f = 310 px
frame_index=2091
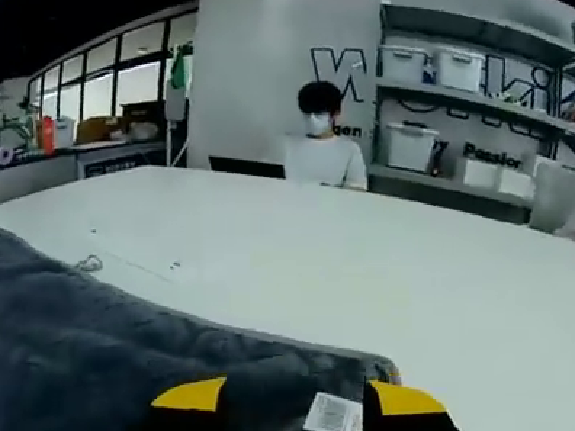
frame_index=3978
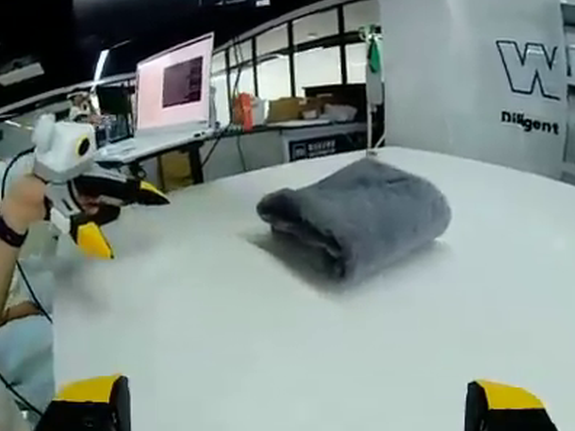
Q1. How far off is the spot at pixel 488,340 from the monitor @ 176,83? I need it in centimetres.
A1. 82.5cm.

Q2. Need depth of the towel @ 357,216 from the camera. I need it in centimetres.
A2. 30.3cm.

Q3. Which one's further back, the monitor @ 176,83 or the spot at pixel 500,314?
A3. The monitor @ 176,83.

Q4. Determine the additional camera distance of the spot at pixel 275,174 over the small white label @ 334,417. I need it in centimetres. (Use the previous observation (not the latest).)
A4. 91.6cm.

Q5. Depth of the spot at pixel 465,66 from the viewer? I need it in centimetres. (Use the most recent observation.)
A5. 199.7cm.

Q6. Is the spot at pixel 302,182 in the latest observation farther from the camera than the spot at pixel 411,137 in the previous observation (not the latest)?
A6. No.

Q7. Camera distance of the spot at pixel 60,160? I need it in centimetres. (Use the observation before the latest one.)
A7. 167.9cm.

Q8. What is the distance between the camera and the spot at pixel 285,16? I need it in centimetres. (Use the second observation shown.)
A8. 389.8cm.

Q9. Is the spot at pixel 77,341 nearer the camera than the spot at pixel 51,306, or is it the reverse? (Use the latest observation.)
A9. The spot at pixel 77,341.

